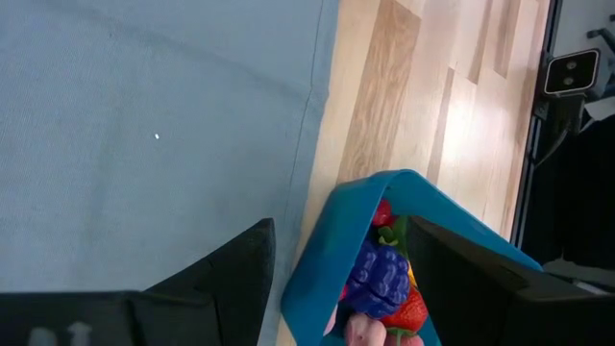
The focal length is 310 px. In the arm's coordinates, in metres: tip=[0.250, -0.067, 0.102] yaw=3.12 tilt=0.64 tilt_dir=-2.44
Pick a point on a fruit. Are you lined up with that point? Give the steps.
Fruit: pixel (381, 279)
Where the gripper would land if it went straight down: (247, 213)
Error right in the picture ≈ 0.080 m
Error up in the picture ≈ -0.043 m
Picture right, in the arm's axes = (cos(yaw), sin(yaw)) = (cos(3.12), sin(3.12)) = (-1.000, 0.022)
Picture up, in the arm's axes = (-sin(yaw), cos(yaw)) = (-0.022, -1.000)
Move = error right × picture right + error up × picture up = 0.080 × (-1.000, 0.022) + (-0.043) × (-0.022, -1.000) = (-0.079, 0.045) m
Goal = tip + move = (0.250, -0.067) + (-0.079, 0.045) = (0.171, -0.022) m
Distance to move = √((-0.079)² + 0.045²) = 0.091 m
Lined up (within 0.02 m)? 0.091 ≥ 0.02, so no
